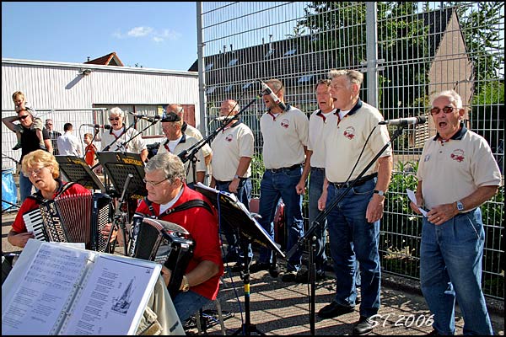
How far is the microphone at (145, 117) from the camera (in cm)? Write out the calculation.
Opposite edges: (129, 113), (161, 117)
Real size across the line of sight ≈ 39.4 cm
Size in the image = √((161 − 129)² + (117 − 113)²) = 32 px
Focal length ≈ 470 px
Distance from the camera = focal length × real size ÷ size in the image = 470 × 39.4 ÷ 32 = 578.7 cm
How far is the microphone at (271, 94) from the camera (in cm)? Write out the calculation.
Opposite edges: (258, 80), (286, 110)
Real size across the line of sight ≈ 37.2 cm
Size in the image = √((286 − 258)² + (110 − 80)²) = 41 px
Distance from the camera = focal length × real size ÷ size in the image = 470 × 37.2 ÷ 41 = 426.4 cm
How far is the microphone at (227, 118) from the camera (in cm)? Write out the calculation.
Opposite edges: (213, 119), (238, 117)
Real size across the line of sight ≈ 25.5 cm
Size in the image = √((238 − 213)² + (119 − 117)²) = 25 px
Distance from the camera = focal length × real size ÷ size in the image = 470 × 25.5 ÷ 25 = 479.4 cm
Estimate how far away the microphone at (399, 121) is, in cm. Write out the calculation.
Opposite edges: (378, 124), (426, 119)
Real size across the line of sight ≈ 31.1 cm
Size in the image = √((426 − 378)² + (124 − 119)²) = 48 px
Distance from the camera = focal length × real size ÷ size in the image = 470 × 31.1 ÷ 48 = 304.5 cm
